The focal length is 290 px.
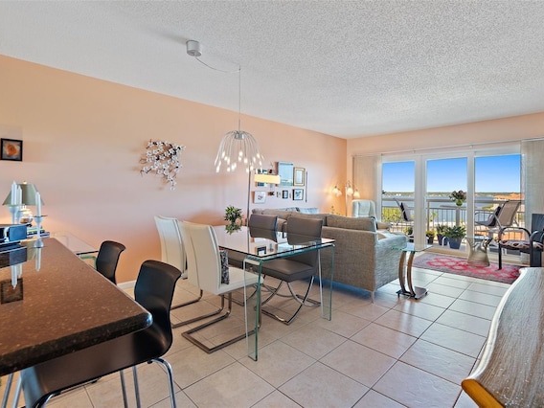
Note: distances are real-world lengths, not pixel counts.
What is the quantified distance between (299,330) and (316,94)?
10.1 feet

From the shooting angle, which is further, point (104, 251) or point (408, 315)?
point (408, 315)

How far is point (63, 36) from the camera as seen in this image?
2661 mm

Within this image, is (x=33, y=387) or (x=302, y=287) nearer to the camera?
(x=33, y=387)

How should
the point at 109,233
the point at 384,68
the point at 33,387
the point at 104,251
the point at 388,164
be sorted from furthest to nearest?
the point at 388,164
the point at 109,233
the point at 384,68
the point at 104,251
the point at 33,387

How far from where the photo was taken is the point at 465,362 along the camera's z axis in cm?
208

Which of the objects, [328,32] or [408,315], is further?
[408,315]

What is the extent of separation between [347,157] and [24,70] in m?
6.27

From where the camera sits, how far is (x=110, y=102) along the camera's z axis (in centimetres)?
369

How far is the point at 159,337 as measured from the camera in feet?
4.22

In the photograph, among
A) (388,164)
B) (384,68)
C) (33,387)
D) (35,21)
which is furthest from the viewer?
(388,164)

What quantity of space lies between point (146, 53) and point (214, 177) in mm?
2133

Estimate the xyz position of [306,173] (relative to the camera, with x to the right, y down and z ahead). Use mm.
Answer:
(763, -667, 6267)

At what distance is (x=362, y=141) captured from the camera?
711 cm

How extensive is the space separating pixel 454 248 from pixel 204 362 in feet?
18.2

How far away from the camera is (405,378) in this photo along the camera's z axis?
6.33 feet

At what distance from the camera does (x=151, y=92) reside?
4.02m

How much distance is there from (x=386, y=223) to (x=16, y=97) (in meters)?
6.17

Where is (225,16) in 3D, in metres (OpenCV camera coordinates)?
(-0.36, -1.49, 2.29)

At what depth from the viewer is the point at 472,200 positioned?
548cm

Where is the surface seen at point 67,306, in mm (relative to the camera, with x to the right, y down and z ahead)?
(-491, 246, 713)

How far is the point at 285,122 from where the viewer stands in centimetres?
564

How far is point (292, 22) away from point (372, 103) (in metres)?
2.47
